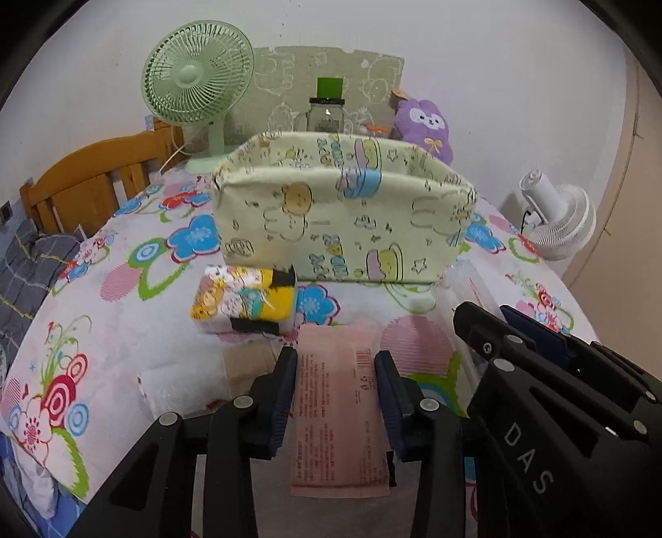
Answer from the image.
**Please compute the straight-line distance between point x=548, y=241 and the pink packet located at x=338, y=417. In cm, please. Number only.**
78.8

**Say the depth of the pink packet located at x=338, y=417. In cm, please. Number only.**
9.9

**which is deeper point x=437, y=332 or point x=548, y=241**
point x=548, y=241

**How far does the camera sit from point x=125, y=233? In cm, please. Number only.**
26.2

